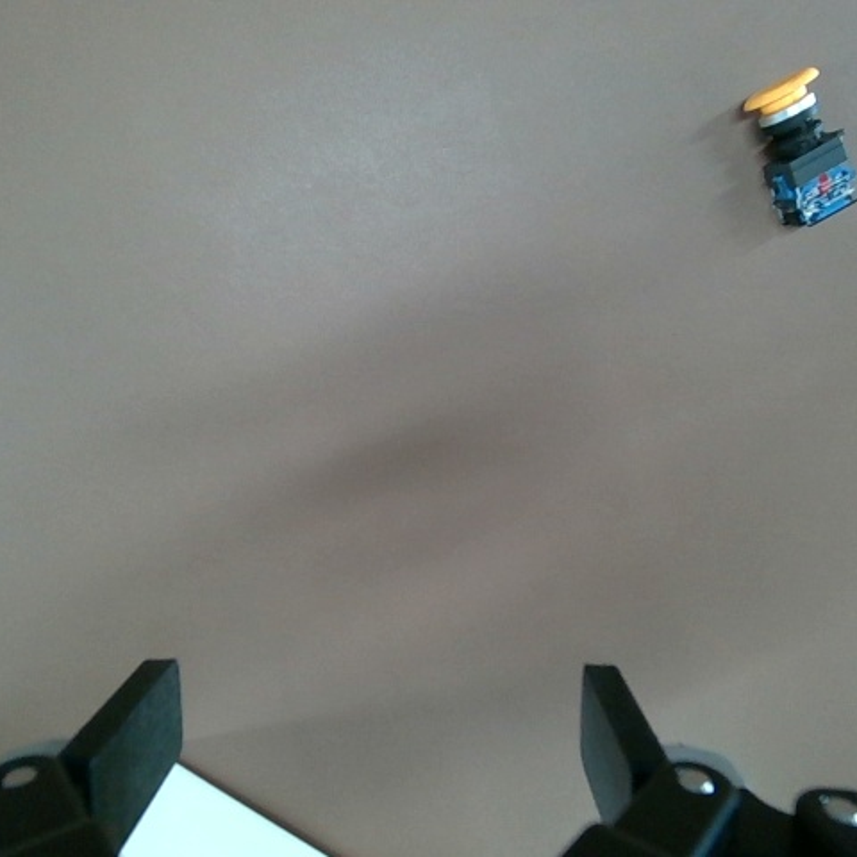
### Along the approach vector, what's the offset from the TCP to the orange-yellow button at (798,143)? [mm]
245

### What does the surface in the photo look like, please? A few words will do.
A plain, smooth, greyish-beige surface

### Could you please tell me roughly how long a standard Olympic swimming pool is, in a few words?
About 50 metres long

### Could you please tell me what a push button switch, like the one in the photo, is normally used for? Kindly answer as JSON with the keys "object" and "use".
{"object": "push button switch", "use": "controlling an electrical circuit or machine by pressing it"}

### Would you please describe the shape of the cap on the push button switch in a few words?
Round and flat, like a mushroom

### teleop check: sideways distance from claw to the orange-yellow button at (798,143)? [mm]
right by 220

